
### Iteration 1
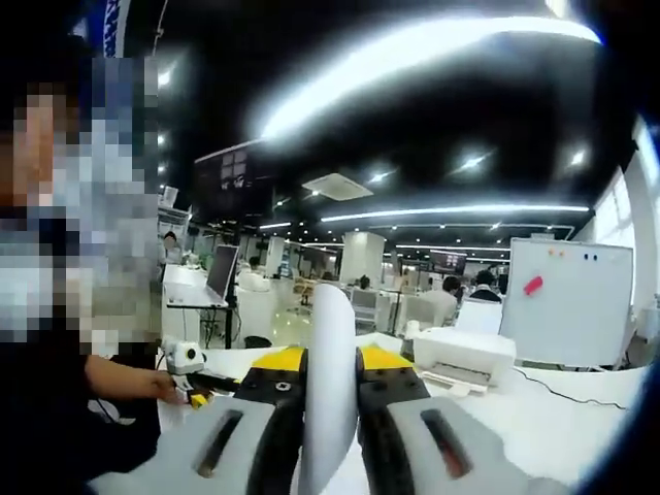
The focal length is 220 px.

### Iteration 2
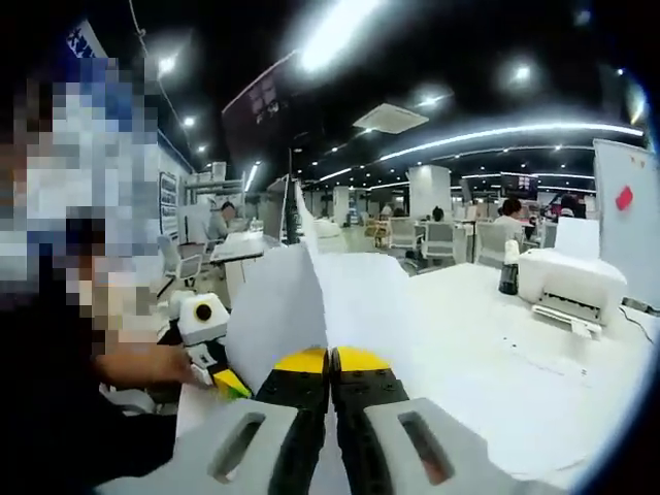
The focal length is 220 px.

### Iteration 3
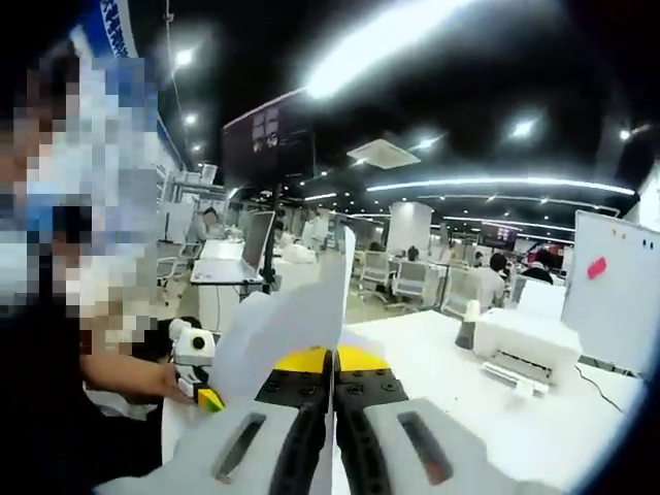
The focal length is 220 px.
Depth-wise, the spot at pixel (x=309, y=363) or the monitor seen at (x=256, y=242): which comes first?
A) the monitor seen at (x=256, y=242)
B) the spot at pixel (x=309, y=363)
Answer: B
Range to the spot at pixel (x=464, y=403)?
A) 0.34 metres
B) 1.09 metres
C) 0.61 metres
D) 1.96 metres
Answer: A
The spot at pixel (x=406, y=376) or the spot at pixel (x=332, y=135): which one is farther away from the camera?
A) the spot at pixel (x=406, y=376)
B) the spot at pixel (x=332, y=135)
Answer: B
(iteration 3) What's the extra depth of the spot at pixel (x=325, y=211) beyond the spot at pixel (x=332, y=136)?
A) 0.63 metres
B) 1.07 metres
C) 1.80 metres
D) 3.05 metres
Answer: C
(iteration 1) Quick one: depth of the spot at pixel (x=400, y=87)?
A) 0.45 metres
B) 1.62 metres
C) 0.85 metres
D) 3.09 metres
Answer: B
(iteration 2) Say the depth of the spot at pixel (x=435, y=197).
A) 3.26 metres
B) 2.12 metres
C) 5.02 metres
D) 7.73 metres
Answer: C
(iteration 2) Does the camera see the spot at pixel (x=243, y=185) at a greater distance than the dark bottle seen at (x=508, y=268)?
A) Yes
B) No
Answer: A
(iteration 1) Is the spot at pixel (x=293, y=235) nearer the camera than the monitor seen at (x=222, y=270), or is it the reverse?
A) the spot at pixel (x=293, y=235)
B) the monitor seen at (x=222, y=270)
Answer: B
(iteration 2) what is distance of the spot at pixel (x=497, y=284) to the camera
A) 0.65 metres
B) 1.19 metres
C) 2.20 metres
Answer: A
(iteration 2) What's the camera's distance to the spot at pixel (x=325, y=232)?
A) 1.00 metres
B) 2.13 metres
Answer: B
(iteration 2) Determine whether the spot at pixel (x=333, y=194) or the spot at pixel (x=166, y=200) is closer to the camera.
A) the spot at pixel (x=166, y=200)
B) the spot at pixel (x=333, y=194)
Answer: A
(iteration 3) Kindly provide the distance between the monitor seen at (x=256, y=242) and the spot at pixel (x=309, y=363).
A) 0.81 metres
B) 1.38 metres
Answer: A
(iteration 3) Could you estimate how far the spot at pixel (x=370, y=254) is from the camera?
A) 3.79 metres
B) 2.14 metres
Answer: A
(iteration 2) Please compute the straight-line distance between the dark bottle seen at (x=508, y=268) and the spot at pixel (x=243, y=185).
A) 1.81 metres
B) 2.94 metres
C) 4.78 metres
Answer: C
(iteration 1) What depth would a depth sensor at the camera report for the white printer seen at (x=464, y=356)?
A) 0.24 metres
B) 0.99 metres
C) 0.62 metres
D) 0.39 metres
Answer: C
